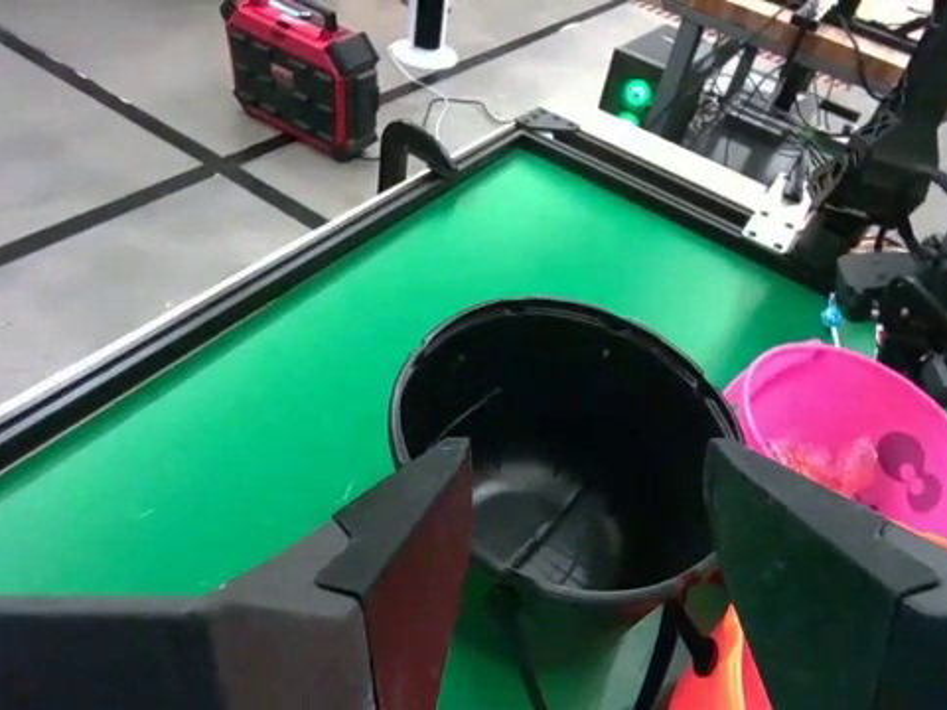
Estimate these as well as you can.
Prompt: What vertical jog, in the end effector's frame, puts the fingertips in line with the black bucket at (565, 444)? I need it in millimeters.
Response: down 142 millimeters

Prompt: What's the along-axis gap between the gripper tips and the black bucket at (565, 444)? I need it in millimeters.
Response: roughly 283 millimeters

